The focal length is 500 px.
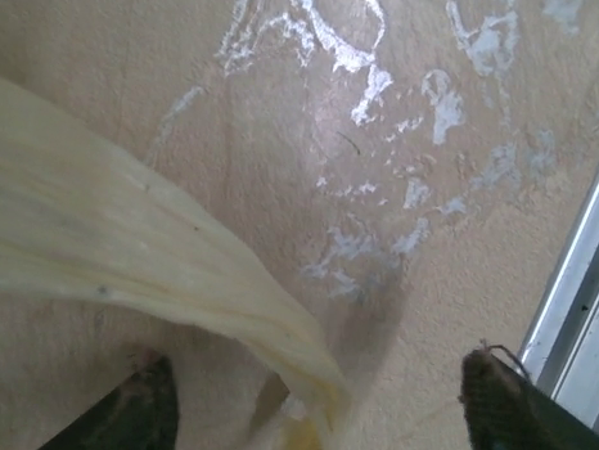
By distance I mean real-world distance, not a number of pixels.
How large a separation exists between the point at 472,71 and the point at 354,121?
0.026 m

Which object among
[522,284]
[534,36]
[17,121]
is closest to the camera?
[17,121]

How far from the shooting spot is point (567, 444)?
0.221ft

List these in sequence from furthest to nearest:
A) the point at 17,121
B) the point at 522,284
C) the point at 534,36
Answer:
1. the point at 522,284
2. the point at 534,36
3. the point at 17,121

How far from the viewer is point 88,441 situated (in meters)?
0.068

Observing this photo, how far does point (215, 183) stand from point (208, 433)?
0.055m

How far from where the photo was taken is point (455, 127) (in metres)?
0.100

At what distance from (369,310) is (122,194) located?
2.21 inches

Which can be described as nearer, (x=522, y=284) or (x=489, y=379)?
(x=489, y=379)

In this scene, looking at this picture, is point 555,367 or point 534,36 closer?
point 534,36

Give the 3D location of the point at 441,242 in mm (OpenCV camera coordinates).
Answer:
(31, 4, 108)

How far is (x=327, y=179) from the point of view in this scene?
96 millimetres

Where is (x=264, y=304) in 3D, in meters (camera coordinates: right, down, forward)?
(-0.007, 0.015, 0.099)

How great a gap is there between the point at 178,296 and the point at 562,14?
0.309 feet

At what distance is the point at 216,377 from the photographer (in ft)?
0.340

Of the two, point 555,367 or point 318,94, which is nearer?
point 318,94

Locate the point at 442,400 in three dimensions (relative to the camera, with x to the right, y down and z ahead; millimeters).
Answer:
(36, 44, 125)

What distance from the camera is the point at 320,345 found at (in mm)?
107

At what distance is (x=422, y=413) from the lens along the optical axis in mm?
124

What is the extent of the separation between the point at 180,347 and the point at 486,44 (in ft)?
0.277

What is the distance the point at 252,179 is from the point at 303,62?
0.89 inches

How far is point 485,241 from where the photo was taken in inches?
4.40

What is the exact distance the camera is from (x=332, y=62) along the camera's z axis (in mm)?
88
